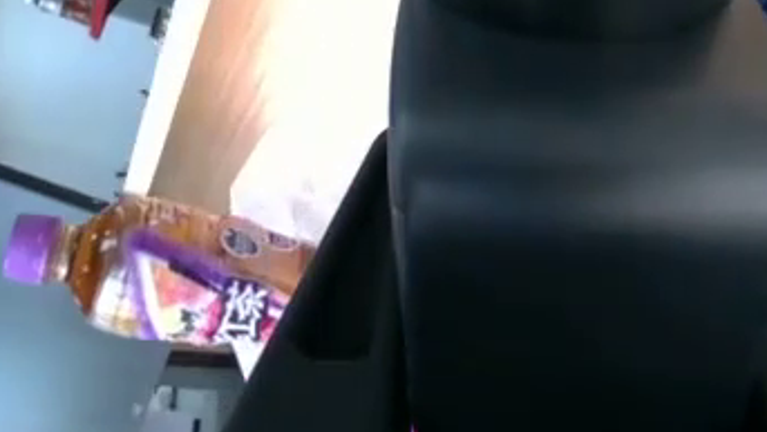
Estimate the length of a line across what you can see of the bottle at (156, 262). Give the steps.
True span ≈ 6.1 cm
Endpoints: (139, 337), (171, 202)
Span in the image = sqrt((171 - 139)^2 + (337 - 202)^2) = 139 px
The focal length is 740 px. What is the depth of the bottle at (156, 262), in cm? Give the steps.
Distance from the camera = focal length * true span / span in the image = 740 * 6.1 / 139 = 32.5 cm
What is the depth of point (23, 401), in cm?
71.2
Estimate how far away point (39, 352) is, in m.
0.68
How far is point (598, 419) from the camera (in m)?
0.08
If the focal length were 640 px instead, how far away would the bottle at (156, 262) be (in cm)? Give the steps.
Distance from the camera = focal length * true span / span in the image = 640 * 6.1 / 139 = 28.1 cm
